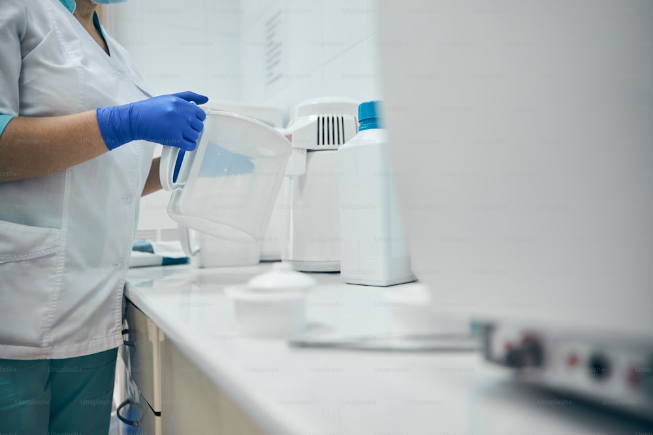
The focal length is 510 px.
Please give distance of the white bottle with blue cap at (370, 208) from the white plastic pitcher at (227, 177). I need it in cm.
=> 25.5 centimetres.
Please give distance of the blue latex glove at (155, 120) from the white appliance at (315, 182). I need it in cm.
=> 33.9 centimetres.
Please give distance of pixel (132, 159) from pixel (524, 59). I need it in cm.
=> 83.5 centimetres.
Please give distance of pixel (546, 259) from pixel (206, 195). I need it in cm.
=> 62.4 centimetres.
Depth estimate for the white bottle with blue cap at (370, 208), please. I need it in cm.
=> 85.7 centimetres.
